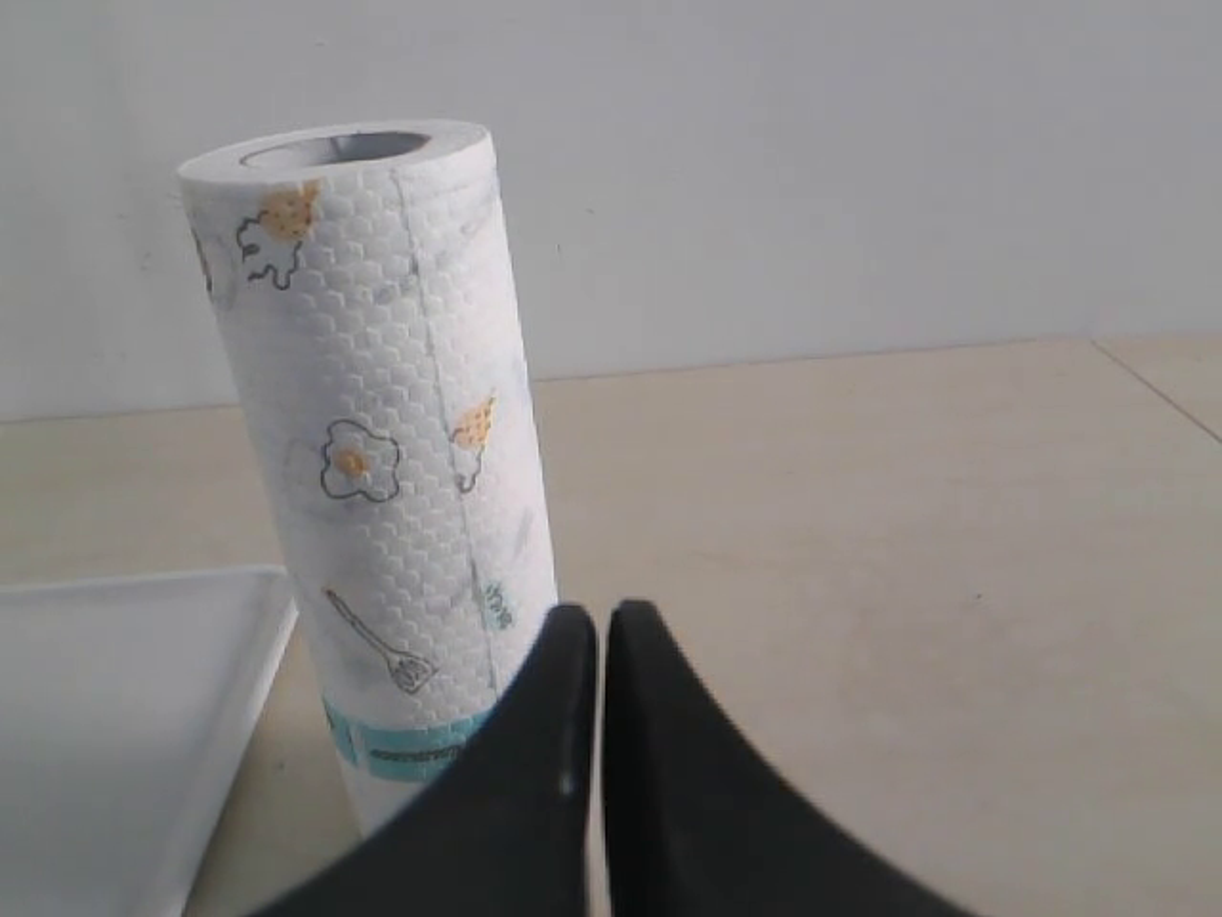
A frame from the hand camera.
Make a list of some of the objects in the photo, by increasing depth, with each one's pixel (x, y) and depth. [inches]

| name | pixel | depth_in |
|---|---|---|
| white paper towel roll | [359, 281] | 8.9 |
| white plastic tray | [130, 709] | 16.4 |

